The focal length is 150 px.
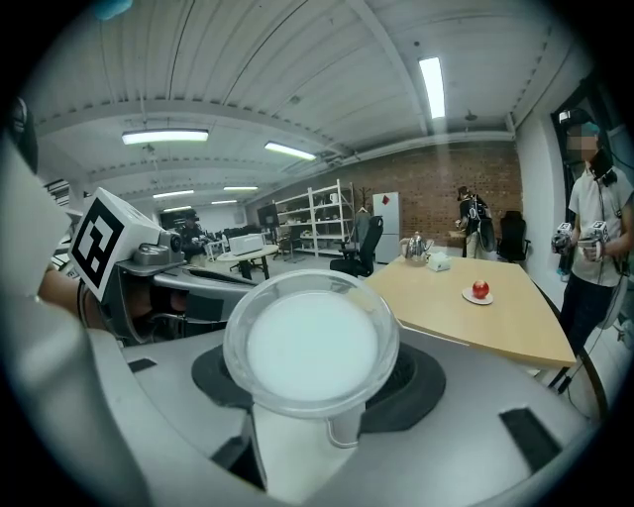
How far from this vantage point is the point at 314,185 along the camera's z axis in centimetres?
463.0

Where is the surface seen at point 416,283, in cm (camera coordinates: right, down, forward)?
(54.3, 18.6, 71.8)

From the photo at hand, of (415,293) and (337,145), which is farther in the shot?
(337,145)

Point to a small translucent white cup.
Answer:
(311,347)

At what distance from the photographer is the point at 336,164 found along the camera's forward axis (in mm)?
3652

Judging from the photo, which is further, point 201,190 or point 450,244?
point 201,190

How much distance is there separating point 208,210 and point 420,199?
7249 mm

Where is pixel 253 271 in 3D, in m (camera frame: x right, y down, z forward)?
(-1.631, 0.572, 3.650)

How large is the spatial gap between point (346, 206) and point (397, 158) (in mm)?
1734

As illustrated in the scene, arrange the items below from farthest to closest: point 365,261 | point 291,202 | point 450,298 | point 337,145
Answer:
point 291,202, point 337,145, point 365,261, point 450,298

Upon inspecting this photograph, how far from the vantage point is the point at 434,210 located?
2.613m

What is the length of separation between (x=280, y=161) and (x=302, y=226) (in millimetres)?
2079

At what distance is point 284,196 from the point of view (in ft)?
19.021

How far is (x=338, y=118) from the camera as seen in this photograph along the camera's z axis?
6.880 ft

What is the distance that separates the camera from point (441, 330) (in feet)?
1.254

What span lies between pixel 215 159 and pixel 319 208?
9.968ft

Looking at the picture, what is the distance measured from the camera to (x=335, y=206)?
4.031 metres

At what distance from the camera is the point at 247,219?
6578 millimetres
